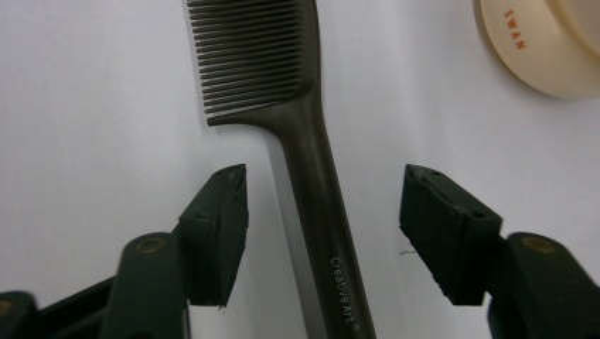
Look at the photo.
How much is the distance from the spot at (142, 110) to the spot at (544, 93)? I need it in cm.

Roughly 19.4 centimeters in a straight line.

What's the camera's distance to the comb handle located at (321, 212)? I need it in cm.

11.7 centimeters or so.

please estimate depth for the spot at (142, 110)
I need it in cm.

Roughly 11.8 centimeters.

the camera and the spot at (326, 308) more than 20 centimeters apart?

no

